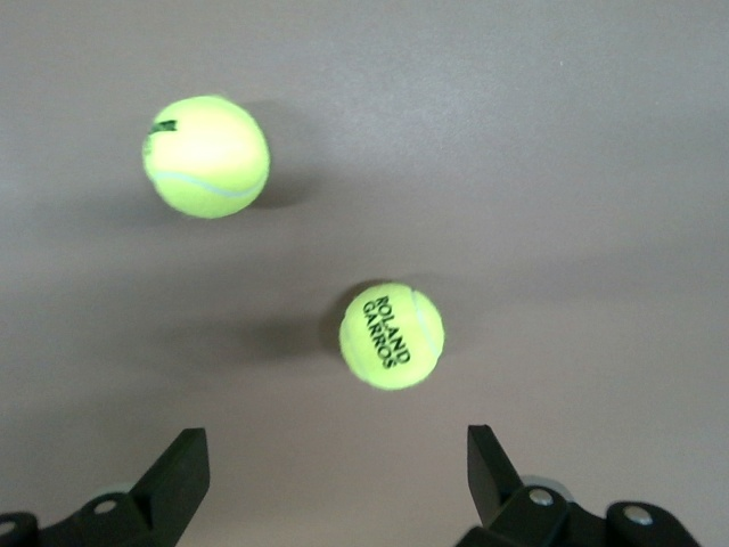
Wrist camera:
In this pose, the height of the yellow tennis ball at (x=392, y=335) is 57 mm.
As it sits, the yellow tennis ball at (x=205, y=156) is 57 mm tall.
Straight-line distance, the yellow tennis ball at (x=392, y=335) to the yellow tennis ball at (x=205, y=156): 145 mm.
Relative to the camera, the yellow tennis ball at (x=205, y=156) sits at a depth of 229 mm.
